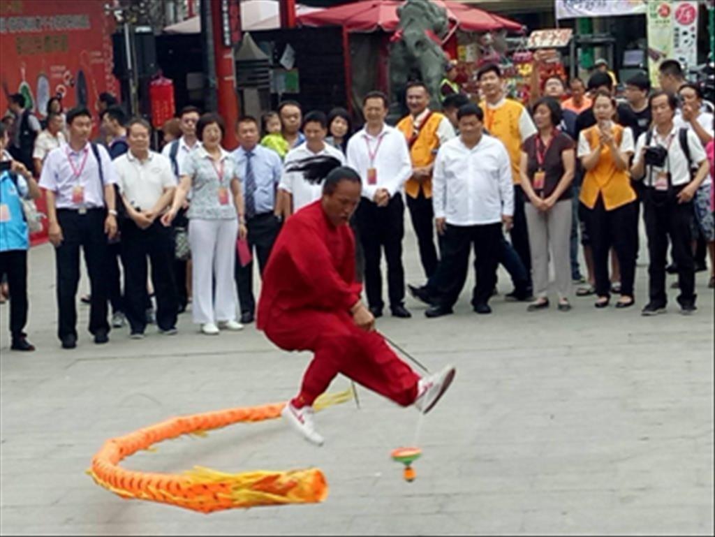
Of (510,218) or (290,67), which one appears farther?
(290,67)

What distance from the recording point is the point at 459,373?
9945 mm

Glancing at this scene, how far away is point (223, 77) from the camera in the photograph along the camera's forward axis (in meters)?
24.7

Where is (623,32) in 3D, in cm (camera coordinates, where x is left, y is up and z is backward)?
(-609, 539, -3469)

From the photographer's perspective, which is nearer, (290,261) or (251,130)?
(290,261)

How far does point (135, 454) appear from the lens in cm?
860

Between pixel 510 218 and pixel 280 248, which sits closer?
pixel 280 248

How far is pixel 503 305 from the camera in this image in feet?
41.3

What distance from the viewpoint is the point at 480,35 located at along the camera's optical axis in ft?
99.6

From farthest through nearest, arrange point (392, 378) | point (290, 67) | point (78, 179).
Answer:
point (290, 67) → point (78, 179) → point (392, 378)

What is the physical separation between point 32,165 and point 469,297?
24.3 feet

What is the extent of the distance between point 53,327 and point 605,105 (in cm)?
510

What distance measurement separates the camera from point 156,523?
703cm

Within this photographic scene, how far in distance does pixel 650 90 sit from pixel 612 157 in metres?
1.44

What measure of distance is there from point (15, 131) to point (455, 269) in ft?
27.0

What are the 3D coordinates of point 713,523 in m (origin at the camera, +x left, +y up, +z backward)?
(-1.06, -0.76, -4.54)

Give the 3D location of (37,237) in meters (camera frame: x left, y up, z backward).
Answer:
(4.05, 0.39, -19.19)

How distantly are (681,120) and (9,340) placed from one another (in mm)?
5767

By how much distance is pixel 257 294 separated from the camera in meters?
14.0

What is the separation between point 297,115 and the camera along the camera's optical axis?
13.0 meters

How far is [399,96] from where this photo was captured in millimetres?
26562

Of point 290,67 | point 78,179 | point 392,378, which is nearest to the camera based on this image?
point 392,378

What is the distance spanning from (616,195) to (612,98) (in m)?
0.97
